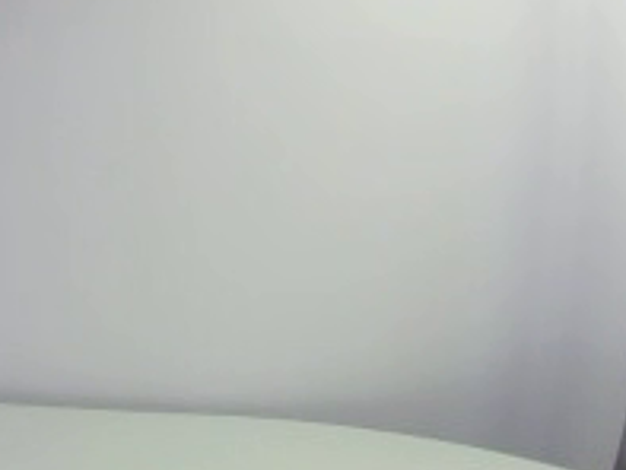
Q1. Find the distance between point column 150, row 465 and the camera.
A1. 61.1 cm

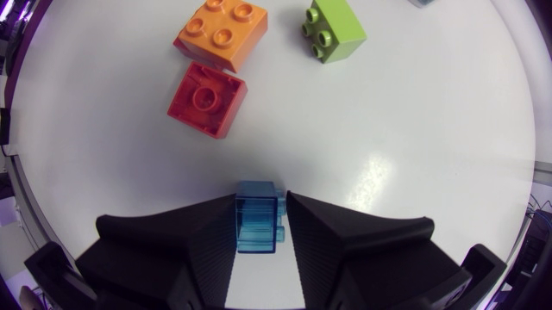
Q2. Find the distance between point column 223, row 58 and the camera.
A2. 7.8 cm

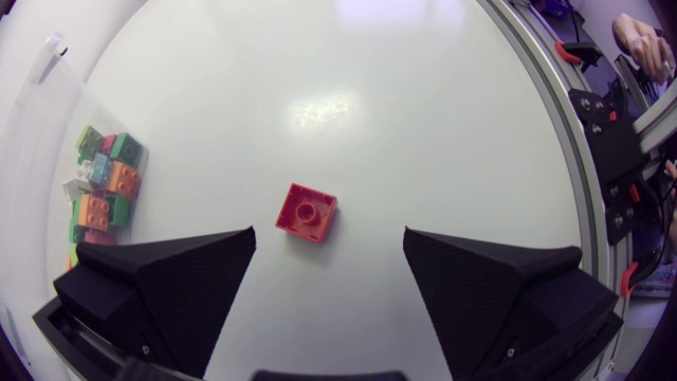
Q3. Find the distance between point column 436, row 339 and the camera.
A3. 13.1 cm

